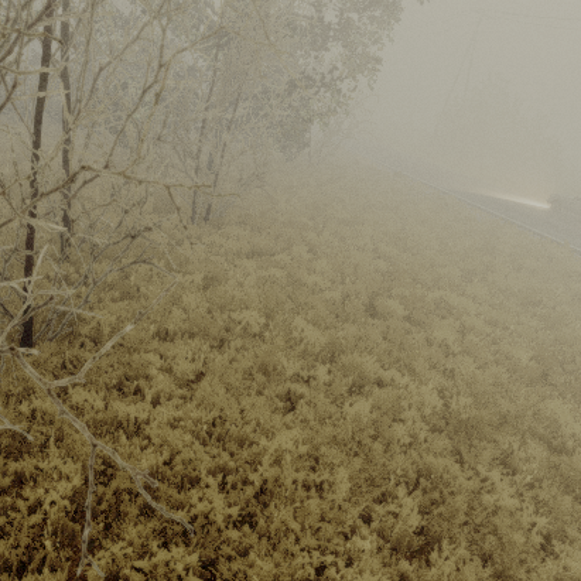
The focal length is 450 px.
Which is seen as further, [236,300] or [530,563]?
[236,300]

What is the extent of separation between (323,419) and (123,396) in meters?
2.92

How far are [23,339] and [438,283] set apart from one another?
33.7 ft

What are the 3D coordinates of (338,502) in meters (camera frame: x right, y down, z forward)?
(0.54, 2.44, 5.06)

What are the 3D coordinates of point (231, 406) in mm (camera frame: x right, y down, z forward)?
(-787, 1528, 5735)

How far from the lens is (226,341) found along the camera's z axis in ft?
24.3

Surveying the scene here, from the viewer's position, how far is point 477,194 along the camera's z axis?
1122 inches

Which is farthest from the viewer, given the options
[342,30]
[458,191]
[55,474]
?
[458,191]

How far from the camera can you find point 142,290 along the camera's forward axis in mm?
8798

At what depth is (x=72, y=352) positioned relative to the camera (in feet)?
20.6

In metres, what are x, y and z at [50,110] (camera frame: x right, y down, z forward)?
(-12.41, -9.16, 22.92)

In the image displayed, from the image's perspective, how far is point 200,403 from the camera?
6.20 m

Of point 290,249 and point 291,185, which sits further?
point 291,185

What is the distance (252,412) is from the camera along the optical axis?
6000 millimetres

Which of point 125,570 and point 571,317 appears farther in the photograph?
point 571,317

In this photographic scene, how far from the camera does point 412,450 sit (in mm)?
6277

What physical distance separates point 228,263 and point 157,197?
3.94 metres

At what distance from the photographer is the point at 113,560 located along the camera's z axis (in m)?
3.92

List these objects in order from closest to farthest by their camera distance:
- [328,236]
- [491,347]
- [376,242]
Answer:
[491,347]
[328,236]
[376,242]

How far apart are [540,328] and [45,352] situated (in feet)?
35.4

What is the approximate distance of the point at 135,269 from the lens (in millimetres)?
9533

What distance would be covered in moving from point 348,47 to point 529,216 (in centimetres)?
1353
